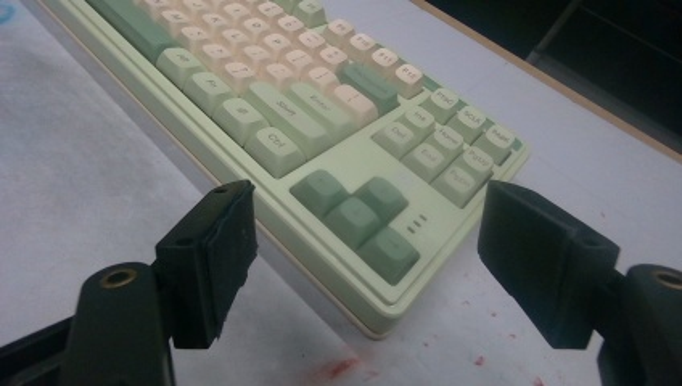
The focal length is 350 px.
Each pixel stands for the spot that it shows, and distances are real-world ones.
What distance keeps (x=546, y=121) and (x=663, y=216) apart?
0.114m

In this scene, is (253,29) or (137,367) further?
(253,29)

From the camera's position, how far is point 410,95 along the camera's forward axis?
21.0cm

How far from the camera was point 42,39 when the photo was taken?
196 mm

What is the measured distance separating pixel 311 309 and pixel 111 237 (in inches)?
3.28

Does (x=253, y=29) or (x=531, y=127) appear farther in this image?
(x=531, y=127)

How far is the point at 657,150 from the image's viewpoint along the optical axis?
346 millimetres

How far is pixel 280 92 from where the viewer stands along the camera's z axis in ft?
0.603

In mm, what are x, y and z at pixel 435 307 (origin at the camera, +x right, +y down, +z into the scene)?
(43, 52, 157)

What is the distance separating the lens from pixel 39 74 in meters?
0.179

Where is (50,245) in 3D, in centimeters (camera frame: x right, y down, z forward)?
(-10.6, 1.9, 12.7)

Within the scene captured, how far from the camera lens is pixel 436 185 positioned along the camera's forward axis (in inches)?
6.68

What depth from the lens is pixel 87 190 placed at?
5.71 inches

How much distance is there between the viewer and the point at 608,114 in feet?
1.327

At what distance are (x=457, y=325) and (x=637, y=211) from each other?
20.9 centimetres

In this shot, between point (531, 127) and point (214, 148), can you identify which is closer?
point (214, 148)

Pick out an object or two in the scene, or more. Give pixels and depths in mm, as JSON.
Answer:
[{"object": "keyboard", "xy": [306, 103], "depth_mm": 177}]

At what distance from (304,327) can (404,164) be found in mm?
90
